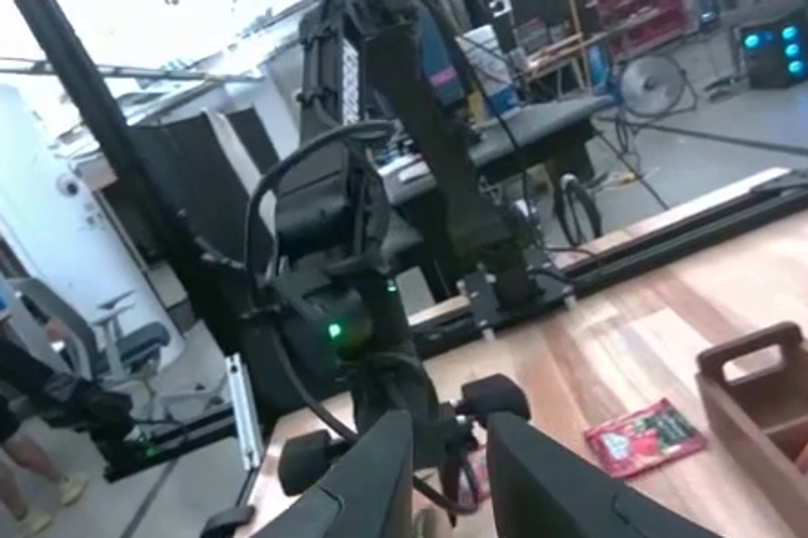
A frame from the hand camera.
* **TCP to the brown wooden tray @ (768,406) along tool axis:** 0.280 m.
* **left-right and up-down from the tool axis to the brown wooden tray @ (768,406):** 0.259 m to the right, 0.143 m down.
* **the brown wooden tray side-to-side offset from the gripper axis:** 0.259 m to the right.
